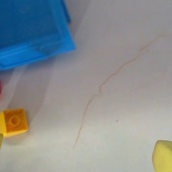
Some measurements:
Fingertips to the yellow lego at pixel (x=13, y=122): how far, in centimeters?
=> 17.9
